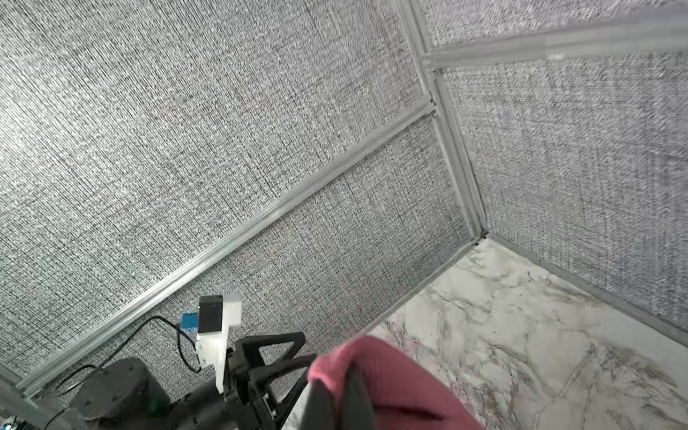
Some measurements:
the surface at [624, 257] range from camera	56.6 centimeters
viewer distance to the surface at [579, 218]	60.5 centimeters
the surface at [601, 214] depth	55.9 centimeters
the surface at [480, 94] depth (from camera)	63.3 centimeters
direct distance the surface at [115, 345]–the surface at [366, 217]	59.9 centimeters
